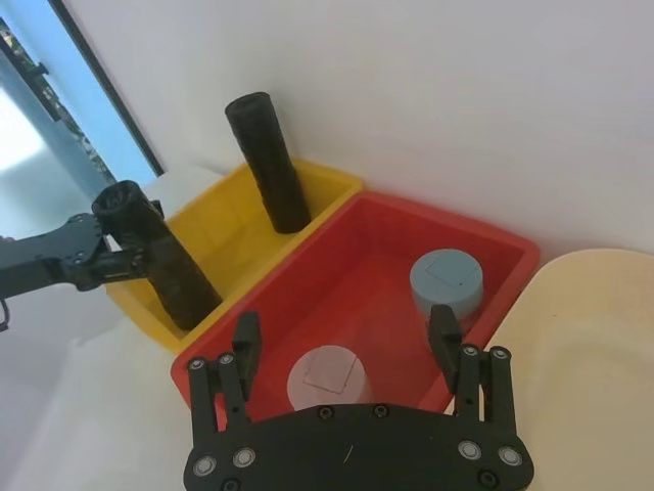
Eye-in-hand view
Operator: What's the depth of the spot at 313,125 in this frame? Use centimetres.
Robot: ~42.7 cm
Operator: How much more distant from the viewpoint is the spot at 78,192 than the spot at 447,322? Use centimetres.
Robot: ~185.8 cm
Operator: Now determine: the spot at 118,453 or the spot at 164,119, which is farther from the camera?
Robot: The spot at 164,119
